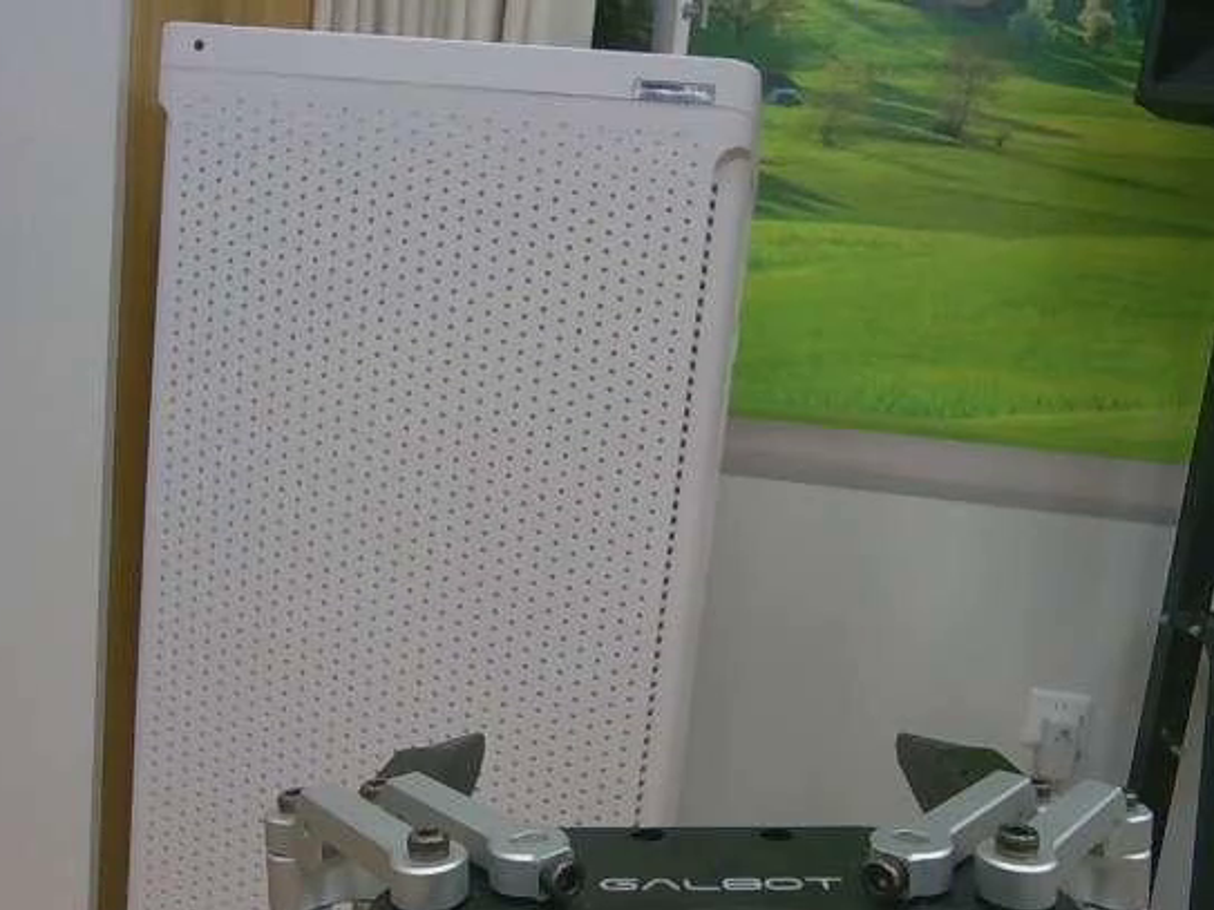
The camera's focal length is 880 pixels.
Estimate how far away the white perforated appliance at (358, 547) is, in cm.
86.7
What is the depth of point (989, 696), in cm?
128.4
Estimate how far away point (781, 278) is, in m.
1.254
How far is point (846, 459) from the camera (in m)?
1.272
